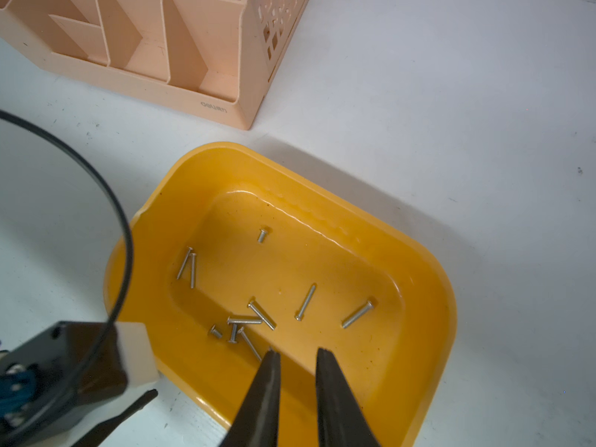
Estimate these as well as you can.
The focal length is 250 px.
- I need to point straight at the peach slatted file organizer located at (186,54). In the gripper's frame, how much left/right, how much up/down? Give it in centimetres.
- left 12.1 cm; up 11.9 cm
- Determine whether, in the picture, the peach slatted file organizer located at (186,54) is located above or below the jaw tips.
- above
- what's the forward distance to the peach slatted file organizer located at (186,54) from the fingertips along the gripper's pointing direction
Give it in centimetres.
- 26.4 cm
